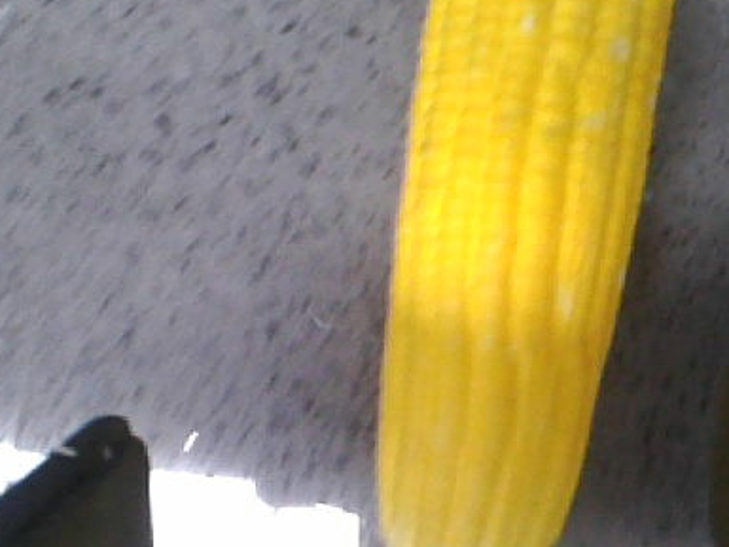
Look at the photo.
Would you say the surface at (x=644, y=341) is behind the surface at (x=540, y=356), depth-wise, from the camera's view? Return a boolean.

true

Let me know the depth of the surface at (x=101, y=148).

I'd say 22.3 centimeters.

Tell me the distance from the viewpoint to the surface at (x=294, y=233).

22.0 centimeters, roughly.

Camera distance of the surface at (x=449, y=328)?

I'd estimate 17.8 centimeters.

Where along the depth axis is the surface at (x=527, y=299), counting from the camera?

Around 17.5 centimeters.

